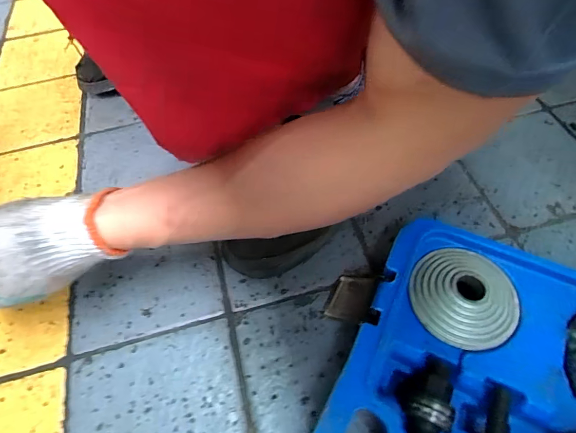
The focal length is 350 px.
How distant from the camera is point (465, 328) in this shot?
0.28 metres

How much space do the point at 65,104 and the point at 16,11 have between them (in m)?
0.34

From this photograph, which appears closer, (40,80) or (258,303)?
(258,303)

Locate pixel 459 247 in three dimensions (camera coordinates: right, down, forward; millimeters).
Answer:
(159, 29, 328)

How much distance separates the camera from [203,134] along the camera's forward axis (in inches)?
9.86

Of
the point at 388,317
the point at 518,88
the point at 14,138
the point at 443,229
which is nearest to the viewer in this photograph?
the point at 518,88

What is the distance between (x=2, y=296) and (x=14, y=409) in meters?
0.12

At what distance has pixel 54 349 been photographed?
0.34m

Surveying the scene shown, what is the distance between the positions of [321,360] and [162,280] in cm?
18.4

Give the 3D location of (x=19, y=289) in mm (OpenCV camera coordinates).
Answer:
(-204, 55, 268)

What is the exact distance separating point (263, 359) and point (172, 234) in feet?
0.50

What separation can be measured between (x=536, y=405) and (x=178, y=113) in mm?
324

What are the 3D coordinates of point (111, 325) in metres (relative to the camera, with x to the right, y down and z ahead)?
(-0.177, 0.109, 0.354)

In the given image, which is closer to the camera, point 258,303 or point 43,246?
point 43,246

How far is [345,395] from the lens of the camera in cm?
25.8

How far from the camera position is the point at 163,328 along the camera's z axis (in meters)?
0.35

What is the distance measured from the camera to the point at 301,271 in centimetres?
37.2

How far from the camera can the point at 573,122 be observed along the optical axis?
49.8 centimetres

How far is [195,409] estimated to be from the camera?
0.31m

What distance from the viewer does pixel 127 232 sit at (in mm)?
259

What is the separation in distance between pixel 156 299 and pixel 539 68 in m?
0.36

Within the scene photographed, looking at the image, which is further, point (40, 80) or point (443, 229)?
point (40, 80)

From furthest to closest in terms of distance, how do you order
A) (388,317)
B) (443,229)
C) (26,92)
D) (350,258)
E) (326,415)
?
1. (26,92)
2. (350,258)
3. (443,229)
4. (388,317)
5. (326,415)
